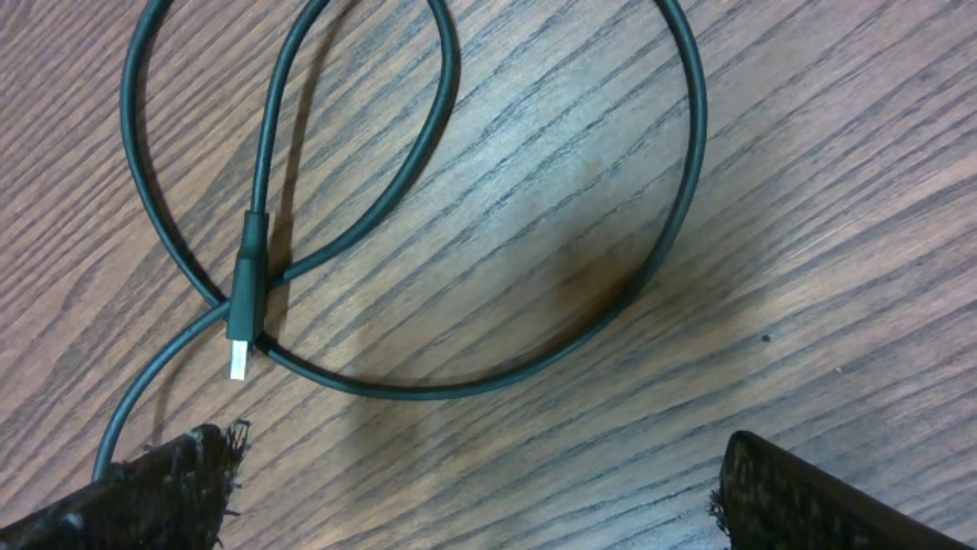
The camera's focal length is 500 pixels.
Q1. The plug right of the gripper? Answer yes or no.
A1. No.

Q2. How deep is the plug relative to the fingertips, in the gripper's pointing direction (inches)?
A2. 2.3 inches.

